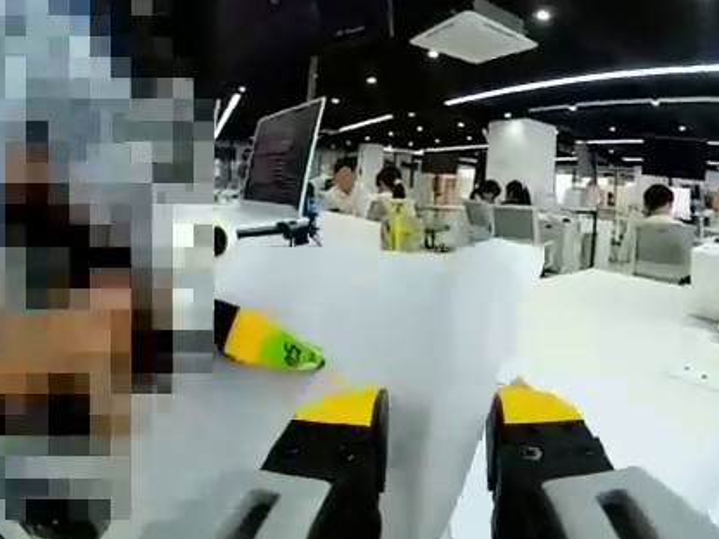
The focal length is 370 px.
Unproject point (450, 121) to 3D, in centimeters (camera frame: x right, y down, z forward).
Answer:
(131.4, -221.3, 500.2)

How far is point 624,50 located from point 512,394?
436.2cm

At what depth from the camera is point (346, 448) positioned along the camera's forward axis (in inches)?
3.00

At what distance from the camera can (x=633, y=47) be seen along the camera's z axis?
244.9 cm

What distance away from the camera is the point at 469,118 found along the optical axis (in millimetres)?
4992

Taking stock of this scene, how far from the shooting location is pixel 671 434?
8.85 inches

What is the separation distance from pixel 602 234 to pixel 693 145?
1697 mm

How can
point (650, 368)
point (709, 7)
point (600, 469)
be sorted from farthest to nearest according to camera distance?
point (709, 7) > point (650, 368) > point (600, 469)

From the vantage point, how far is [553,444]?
0.234ft

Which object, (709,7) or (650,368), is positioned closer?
(650,368)

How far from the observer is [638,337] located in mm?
452

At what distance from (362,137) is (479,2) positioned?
2990mm

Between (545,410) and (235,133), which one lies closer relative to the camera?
(545,410)

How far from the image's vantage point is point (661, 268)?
1716mm

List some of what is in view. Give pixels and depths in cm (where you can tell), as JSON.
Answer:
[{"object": "papers", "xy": [434, 323]}, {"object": "bench", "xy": [624, 323], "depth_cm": 51.9}]

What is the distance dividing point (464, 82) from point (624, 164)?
309.5 cm

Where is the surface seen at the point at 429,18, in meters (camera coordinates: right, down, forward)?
(0.559, -2.351, 2.779)

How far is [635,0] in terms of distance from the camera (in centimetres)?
173.4
